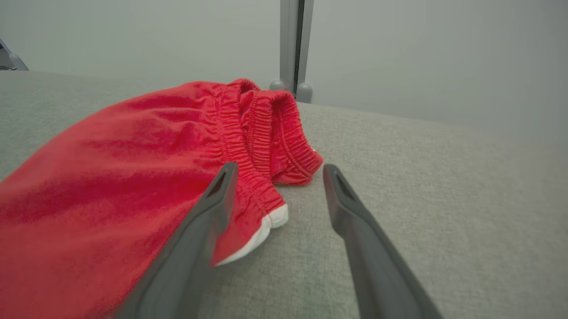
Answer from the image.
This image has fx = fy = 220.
**Question:** Depth estimate for the gathered elastic waistband at 266,128, please. Answer in centimeters. Format: JSON
**Answer:** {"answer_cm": 14.8}

**Question:** In this image, is the point at 275,61 over 27 cm away from the camera? Format: JSON
**Answer:** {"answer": true}

**Question:** Tell me whether the point at 409,168 is closer to the camera than the point at 92,99. Format: JSON
**Answer:** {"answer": true}

**Question:** Guess how far the point at 167,117 is from the lens. Answer in centimeters. Format: JSON
**Answer:** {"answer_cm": 15.8}

**Question:** From the viewpoint of this shot, is the point at 165,52 under 27 cm away? Format: JSON
**Answer:** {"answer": false}

